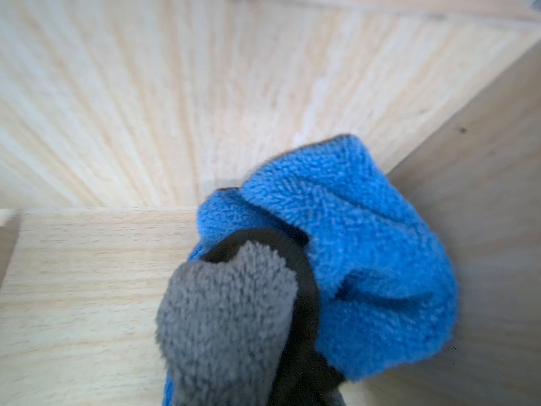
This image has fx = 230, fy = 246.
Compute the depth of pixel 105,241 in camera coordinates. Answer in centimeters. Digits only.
12.1
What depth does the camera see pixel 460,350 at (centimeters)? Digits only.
7.2
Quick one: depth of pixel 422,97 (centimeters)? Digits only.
6.3
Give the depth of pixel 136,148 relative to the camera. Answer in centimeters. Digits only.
7.0
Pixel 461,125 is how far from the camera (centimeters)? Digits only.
6.8
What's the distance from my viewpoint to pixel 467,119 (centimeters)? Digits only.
6.7
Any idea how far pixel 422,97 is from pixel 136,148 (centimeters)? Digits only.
8.4
